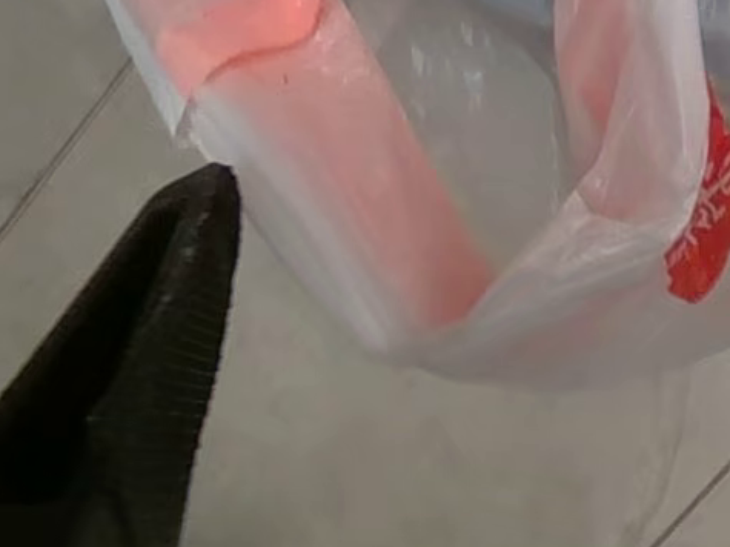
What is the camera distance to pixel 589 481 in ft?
1.396

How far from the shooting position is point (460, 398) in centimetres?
43.1

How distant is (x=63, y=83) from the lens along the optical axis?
17.48 inches

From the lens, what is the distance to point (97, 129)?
0.444 meters

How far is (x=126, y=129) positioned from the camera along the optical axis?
442 mm

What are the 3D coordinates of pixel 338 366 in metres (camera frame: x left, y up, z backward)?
(0.010, -0.040, -0.440)

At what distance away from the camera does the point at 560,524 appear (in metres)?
0.431

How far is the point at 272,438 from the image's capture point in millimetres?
449

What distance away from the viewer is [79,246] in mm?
453

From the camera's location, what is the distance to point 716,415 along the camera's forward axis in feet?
1.345
